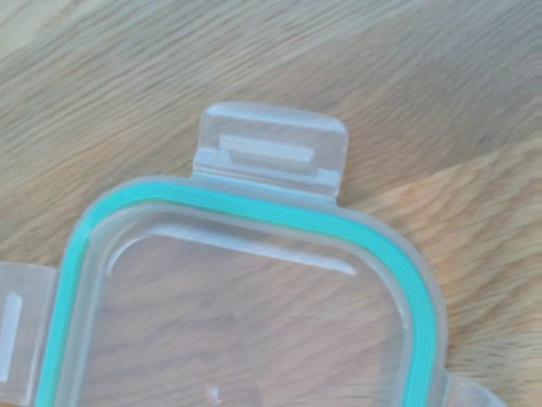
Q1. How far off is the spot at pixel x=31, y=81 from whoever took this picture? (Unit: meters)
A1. In this image, the depth of the spot at pixel x=31, y=81 is roughly 0.192 m.

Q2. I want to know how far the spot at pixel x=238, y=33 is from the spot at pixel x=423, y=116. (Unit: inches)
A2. A string stretched from the spot at pixel x=238, y=33 to the spot at pixel x=423, y=116 would measure 2.6 in.

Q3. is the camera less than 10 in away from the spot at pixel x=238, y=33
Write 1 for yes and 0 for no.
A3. 1

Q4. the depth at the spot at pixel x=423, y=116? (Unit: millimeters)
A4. The z-distance from the camera to the spot at pixel x=423, y=116 is 153 mm.

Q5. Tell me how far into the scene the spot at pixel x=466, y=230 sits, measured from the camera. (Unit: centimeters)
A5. The spot at pixel x=466, y=230 has a depth from the camera of 14.8 cm.

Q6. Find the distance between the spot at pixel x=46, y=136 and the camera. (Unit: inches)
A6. The spot at pixel x=46, y=136 has a depth from the camera of 7.5 in.

